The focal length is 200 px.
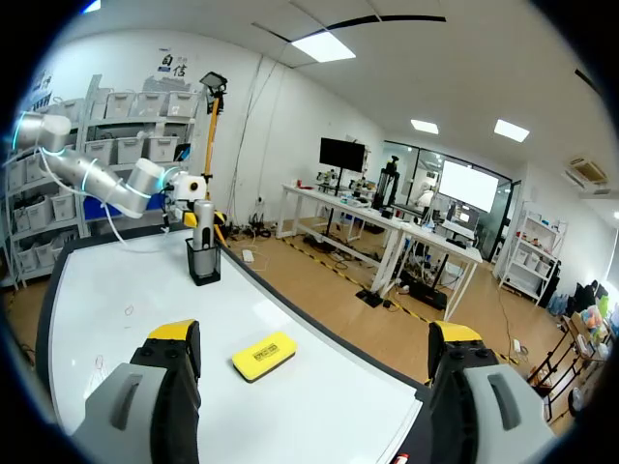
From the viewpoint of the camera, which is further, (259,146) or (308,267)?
(259,146)

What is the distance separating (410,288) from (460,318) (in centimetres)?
71.4

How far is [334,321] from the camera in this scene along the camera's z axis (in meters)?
1.48

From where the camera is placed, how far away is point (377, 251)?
3.07 metres

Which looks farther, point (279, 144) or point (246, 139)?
point (279, 144)

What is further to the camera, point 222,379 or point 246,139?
point 246,139

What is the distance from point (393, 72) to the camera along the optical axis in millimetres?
1963

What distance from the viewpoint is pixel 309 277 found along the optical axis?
2019 mm

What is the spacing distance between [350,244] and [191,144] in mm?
2608

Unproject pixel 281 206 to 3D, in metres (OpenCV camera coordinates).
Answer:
(-0.440, -0.407, 2.710)

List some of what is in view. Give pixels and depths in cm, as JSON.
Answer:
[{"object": "holder", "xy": [203, 263], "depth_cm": 41.6}, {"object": "eraser", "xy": [263, 355], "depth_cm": 27.5}]

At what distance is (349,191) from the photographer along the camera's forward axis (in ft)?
8.72

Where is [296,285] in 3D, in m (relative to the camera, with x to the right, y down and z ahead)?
(-0.169, 0.456, 1.856)

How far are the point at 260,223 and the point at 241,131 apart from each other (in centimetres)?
136.7

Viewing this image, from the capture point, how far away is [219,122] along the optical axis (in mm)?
2016

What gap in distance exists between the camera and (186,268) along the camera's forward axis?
476mm

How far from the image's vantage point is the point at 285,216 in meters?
3.48

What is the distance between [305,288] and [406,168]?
16.040 feet
